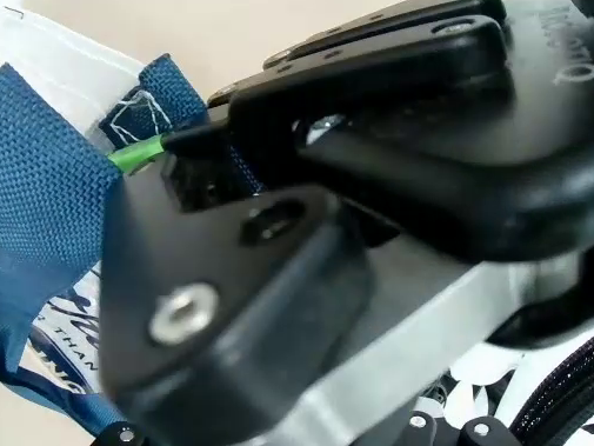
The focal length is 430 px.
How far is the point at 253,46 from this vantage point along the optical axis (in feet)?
1.288

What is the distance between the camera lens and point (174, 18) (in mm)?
339

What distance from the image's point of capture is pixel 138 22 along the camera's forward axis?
0.321m

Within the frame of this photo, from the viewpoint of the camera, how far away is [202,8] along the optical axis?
352 millimetres

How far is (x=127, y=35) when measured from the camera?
1.045 feet

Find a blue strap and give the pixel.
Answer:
(13, 228)

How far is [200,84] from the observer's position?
36.9 cm

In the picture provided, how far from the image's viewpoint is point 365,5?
0.466 metres

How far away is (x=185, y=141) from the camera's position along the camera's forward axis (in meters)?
0.089
